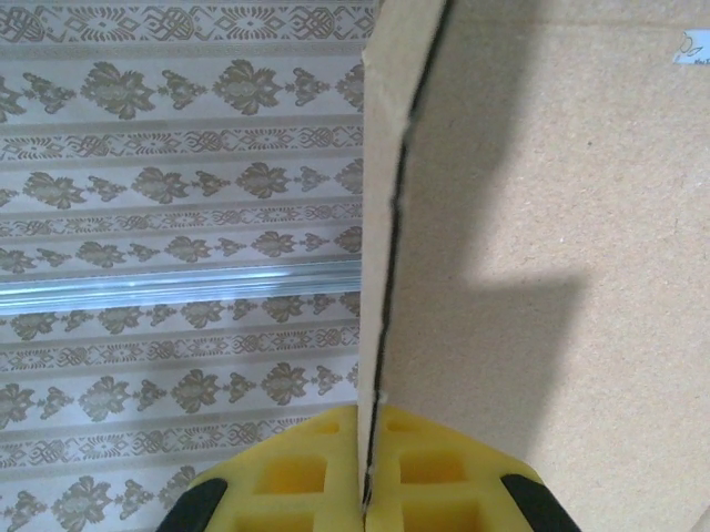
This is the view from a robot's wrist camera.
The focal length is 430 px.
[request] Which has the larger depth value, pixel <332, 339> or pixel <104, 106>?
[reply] pixel <332, 339>
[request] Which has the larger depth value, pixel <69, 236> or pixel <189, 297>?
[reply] pixel <189, 297>
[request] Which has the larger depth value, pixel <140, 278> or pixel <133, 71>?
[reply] pixel <140, 278>
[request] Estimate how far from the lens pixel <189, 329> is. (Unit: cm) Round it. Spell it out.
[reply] seventy-one centimetres
